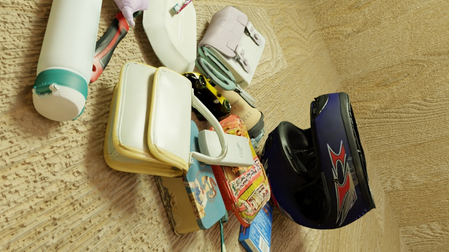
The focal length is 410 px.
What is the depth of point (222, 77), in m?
0.82
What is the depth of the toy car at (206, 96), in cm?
78.8
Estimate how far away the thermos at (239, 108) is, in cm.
88.6
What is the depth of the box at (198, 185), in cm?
65.9
